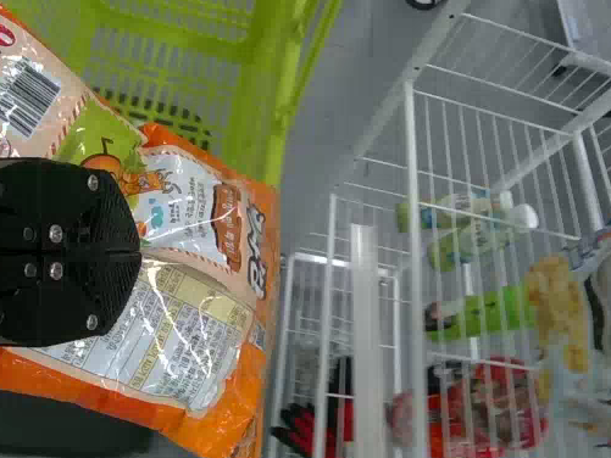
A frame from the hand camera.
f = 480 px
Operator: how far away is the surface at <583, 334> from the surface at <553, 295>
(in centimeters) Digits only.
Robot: 5.0
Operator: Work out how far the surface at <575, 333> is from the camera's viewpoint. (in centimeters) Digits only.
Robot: 43.5
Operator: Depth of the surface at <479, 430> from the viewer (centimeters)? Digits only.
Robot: 52.9
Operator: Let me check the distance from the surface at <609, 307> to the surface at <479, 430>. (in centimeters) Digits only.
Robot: 20.6
